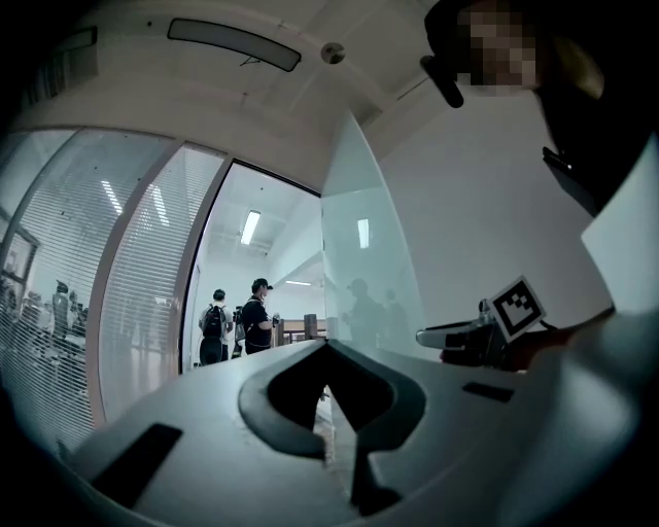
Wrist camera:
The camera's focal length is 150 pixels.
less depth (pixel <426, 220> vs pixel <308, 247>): Pixel <426, 220>
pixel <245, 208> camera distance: 3.03 m
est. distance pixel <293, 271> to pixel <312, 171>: 1.94 m
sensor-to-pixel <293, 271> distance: 2.99 m
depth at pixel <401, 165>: 1.10 m
